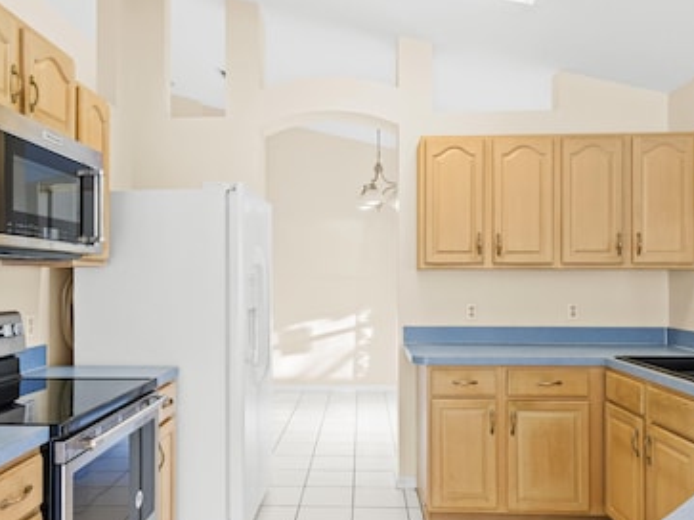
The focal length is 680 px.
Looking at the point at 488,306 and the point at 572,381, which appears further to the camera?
the point at 488,306

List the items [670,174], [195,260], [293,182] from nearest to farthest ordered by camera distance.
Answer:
[195,260], [670,174], [293,182]

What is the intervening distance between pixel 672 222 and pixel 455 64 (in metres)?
1.58

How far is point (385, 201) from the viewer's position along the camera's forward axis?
23.0 ft

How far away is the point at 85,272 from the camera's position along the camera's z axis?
309 centimetres

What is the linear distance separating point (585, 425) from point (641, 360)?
0.42 metres

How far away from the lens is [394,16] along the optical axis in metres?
3.77

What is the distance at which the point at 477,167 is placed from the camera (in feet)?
12.3

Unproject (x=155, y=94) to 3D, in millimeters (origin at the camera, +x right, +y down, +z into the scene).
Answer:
(-1175, -1016, 4140)

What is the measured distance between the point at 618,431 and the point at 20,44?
2993 mm

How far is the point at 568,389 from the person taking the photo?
11.2 ft

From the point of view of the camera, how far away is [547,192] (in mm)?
3745

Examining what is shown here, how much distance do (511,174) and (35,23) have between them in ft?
8.18

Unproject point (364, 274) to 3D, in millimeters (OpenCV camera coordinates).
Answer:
(181, 153, 7391)

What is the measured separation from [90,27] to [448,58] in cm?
210

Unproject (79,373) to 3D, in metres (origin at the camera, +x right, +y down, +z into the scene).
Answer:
(-1.15, 0.49, 2.89)

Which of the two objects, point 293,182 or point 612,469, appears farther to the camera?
point 293,182

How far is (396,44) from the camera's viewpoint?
164 inches

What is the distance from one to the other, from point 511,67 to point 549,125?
441 millimetres

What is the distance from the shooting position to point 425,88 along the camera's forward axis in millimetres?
4092

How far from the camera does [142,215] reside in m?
3.10

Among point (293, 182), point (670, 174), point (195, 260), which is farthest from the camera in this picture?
point (293, 182)

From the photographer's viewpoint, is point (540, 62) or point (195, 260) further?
point (540, 62)
